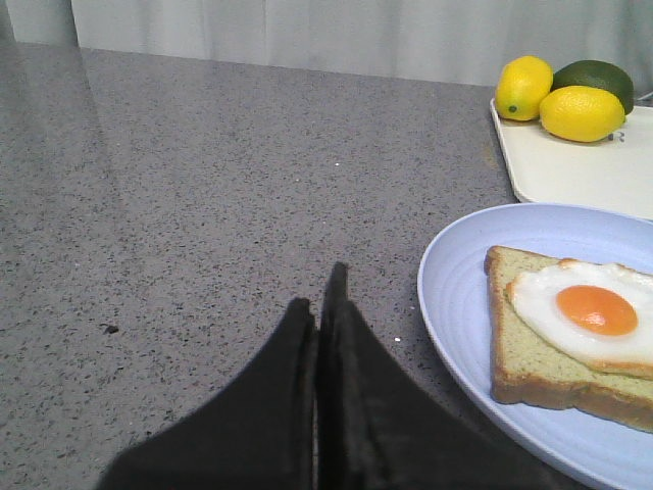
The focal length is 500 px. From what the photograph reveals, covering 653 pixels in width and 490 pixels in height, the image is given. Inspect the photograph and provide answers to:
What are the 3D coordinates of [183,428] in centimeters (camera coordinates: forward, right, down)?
(6.5, -1.9, 2.7)

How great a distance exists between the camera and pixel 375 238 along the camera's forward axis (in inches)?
15.13

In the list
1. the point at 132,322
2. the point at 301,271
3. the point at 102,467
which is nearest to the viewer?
the point at 102,467

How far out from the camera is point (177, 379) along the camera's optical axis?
27.0 cm

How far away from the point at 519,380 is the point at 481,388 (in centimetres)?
2.2

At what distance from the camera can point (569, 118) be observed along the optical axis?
0.514 meters

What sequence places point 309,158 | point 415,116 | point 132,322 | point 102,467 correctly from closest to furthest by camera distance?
point 102,467
point 132,322
point 309,158
point 415,116

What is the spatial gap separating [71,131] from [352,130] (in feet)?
0.960

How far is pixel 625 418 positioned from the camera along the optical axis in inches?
9.76

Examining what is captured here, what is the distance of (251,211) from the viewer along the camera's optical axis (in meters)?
0.408

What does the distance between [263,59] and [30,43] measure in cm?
36.5

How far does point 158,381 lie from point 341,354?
0.206 metres

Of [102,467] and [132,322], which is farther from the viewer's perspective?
[132,322]

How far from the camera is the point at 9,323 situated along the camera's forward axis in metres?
0.298

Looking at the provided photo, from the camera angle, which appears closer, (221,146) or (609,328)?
(609,328)

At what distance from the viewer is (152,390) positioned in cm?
26.3

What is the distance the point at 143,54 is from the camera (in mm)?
742

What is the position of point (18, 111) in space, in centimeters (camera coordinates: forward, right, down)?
(55.3, -33.8, -12.1)

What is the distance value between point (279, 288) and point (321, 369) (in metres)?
0.222

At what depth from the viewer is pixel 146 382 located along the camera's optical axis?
267mm

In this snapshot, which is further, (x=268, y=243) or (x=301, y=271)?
(x=268, y=243)

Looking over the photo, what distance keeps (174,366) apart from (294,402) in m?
0.221

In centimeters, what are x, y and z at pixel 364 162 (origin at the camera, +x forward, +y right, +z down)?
(48.8, 3.7, -5.8)
